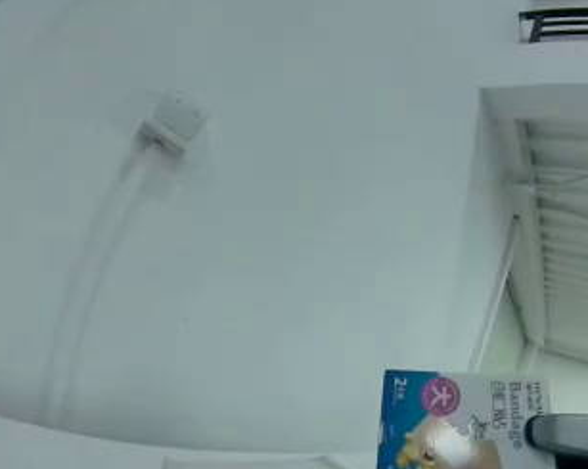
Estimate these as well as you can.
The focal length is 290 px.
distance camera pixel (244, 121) ~631 mm.
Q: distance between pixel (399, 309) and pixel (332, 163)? ~579 mm.
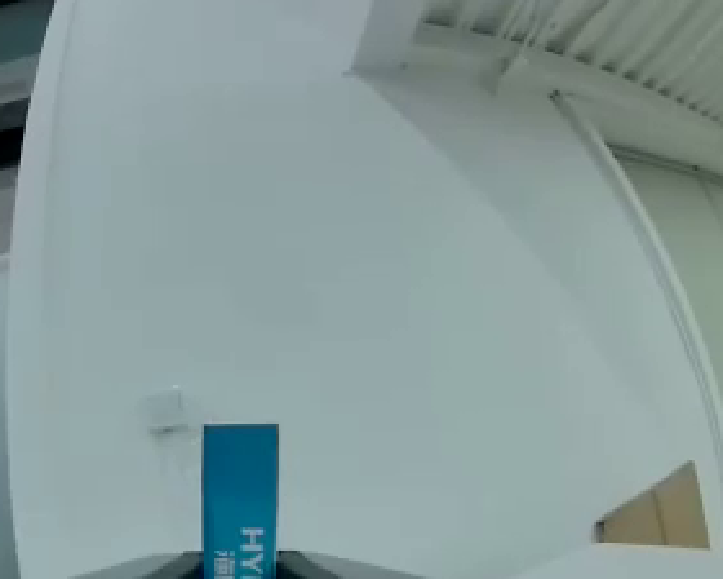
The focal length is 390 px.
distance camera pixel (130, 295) ~844 mm.
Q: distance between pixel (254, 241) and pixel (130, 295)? ~361 mm.
